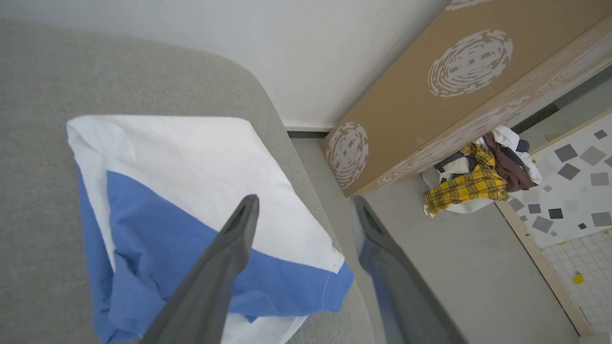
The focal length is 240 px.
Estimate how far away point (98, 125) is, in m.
0.193
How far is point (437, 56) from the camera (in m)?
0.545
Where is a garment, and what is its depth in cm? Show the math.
Pixel: (508, 170)
Endpoints: (484, 141), (522, 189)
Span in pixels = √((522 − 484)² + (189 − 141)²) = 61 px
Real span ≈ 23.3 cm
Distance from the camera = focal length × real span / span in pixels = 240 × 23.3 / 61 = 91.7 cm
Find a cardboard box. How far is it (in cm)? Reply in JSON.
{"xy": [504, 53], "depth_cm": 44.5}
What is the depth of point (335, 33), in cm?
53.9
